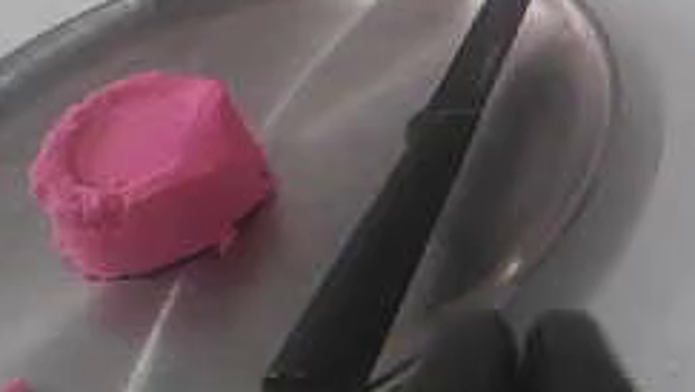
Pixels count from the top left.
1. The pink dough would fall on which page of a book spread, right or left, if the image is printed mirrored?
right
2. Which side of the frame, right or left, holds the pink dough?
left
